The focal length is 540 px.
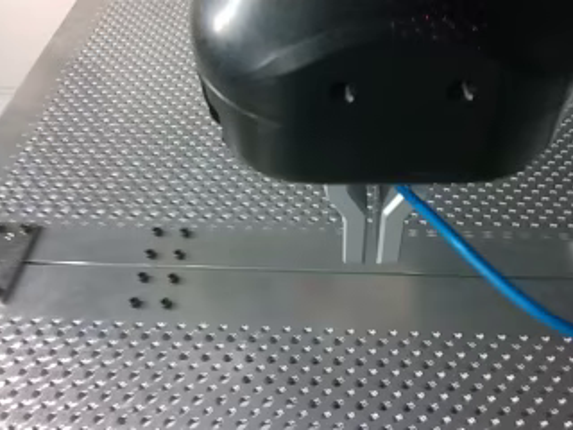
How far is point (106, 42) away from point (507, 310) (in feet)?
2.297

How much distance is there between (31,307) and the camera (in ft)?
1.796

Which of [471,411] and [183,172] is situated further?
[183,172]

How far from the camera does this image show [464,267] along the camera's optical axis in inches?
21.41

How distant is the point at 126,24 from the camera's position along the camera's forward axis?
899 millimetres

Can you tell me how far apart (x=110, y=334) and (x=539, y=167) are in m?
0.508

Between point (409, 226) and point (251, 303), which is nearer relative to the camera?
point (251, 303)

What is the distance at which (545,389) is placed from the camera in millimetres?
453

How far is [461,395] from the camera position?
456 millimetres

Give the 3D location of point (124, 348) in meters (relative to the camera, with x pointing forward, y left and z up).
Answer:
(0.509, 0.148, -0.122)

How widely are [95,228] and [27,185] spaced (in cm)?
11.7

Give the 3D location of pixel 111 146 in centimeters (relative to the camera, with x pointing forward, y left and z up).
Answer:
(70.4, 21.7, 8.6)

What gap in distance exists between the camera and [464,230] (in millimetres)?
578

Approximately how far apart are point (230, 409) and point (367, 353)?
130 millimetres

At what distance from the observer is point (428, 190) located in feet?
2.033

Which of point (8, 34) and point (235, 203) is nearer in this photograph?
point (235, 203)

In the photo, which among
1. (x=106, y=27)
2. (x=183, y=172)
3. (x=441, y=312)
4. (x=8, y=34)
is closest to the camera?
(x=441, y=312)

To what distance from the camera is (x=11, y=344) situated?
0.521 m

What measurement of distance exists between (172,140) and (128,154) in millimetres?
57

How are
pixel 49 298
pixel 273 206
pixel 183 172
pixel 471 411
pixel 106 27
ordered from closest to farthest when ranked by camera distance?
pixel 471 411 < pixel 49 298 < pixel 273 206 < pixel 183 172 < pixel 106 27

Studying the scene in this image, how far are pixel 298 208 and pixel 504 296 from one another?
23.8cm

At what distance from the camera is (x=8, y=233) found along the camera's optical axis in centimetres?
60.8

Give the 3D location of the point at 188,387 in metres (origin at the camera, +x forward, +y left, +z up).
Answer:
(0.481, 0.085, -0.152)
